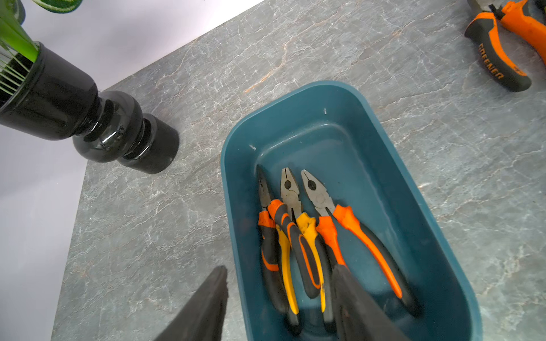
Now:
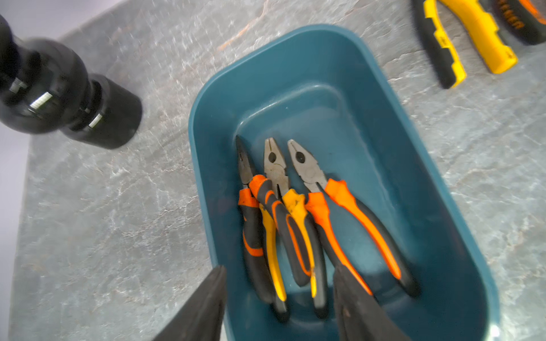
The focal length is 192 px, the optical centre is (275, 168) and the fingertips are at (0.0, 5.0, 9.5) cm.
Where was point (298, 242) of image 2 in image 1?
[309, 259]
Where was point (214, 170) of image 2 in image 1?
[238, 194]
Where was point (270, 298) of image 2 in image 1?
[283, 309]
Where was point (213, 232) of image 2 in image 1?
[238, 249]
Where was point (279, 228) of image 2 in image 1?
[293, 247]
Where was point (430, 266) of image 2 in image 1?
[428, 286]
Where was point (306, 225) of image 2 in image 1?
[316, 245]
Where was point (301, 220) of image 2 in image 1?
[312, 241]
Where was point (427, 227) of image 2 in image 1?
[421, 250]
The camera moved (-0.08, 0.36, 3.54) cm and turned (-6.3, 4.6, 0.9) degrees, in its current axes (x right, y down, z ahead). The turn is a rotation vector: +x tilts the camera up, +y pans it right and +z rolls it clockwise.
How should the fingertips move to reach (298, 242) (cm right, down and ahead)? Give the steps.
In image 1: (309, 259)
Lens distortion: small
Without the rotation = (309, 259) rotated by (6.3, -4.6, -0.9) degrees = (293, 233)
Shift in y = 233 - 242 = -9 px, too small to triangulate
Estimated depth ~ 16.2 cm
Right of the camera ~ 2.0 cm
Down from the camera ~ 5.9 cm
From the fingertips = (right, down, depth) - fingertips = (2.0, 5.9, 16.2) - (0.0, 5.0, 9.5) = (2.0, 0.9, 6.7) cm
Between the fingers? no
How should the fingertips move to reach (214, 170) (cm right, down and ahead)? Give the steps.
In image 1: (238, 194)
Lens distortion: small
Without the rotation = (238, 194) rotated by (6.3, -4.6, -0.9) degrees = (222, 174)
Shift in x = 222 - 214 = 8 px, too small to triangulate
Estimated depth ~ 18.6 cm
Right of the camera = (x - centre x) * depth / focal length = (214 - 275) * 18.6 / 192 = -5.9 cm
Down from the camera = (y - centre y) * depth / focal length = (170 - 168) * 18.6 / 192 = 0.2 cm
From the fingertips = (right, down, depth) - fingertips = (-5.9, 0.2, 18.6) - (0.0, 5.0, 9.5) = (-5.9, -4.8, 9.1) cm
Between the fingers? no
